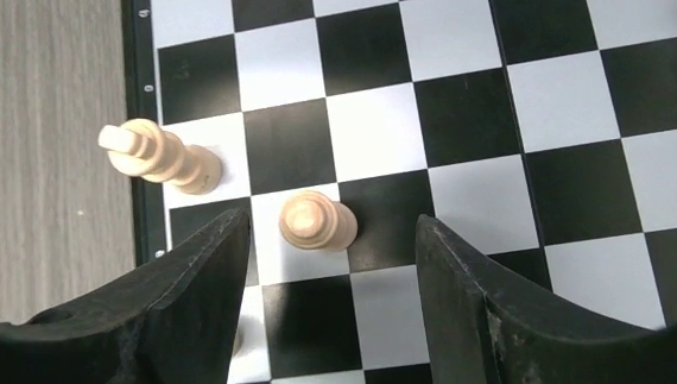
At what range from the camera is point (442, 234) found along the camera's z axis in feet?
0.407

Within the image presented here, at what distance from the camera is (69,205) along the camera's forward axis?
0.213m

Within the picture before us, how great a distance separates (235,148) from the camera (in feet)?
0.616

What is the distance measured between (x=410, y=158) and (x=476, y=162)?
0.023 m

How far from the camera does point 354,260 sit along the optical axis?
0.177m

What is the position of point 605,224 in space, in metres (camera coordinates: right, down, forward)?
(0.087, 0.010, 0.167)

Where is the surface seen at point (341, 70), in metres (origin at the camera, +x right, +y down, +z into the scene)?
(0.001, -0.044, 0.186)

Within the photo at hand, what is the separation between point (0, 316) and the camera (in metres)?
0.211

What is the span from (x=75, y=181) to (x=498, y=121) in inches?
6.71

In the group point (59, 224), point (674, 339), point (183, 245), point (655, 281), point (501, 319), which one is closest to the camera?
point (674, 339)

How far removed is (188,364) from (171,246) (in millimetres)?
100

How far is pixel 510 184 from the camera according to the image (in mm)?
173

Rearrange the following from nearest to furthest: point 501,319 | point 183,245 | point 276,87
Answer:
point 501,319 → point 183,245 → point 276,87

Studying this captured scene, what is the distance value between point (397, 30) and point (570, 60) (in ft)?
0.201

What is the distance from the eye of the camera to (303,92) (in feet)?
0.614

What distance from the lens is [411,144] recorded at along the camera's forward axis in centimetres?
17.9

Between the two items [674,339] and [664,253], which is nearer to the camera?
[674,339]

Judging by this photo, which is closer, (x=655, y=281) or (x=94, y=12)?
(x=655, y=281)

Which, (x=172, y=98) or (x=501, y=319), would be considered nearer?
(x=501, y=319)

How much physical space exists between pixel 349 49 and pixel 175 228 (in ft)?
0.299

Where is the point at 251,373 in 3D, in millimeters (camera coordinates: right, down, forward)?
(-30, 61, 177)

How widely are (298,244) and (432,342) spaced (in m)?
0.042

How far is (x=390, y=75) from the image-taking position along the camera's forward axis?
0.602 ft
